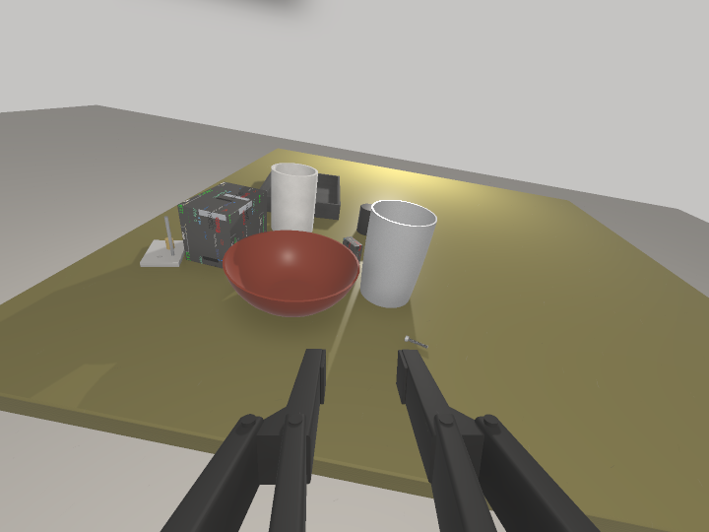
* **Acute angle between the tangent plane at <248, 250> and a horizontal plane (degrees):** 66
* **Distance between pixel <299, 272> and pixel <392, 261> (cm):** 16.2
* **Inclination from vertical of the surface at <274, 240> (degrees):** 22
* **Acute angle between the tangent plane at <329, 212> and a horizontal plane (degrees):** 90
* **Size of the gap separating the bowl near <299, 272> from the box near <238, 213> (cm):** 2.0
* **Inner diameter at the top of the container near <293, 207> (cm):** 7.9
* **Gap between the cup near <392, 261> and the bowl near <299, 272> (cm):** 1.2
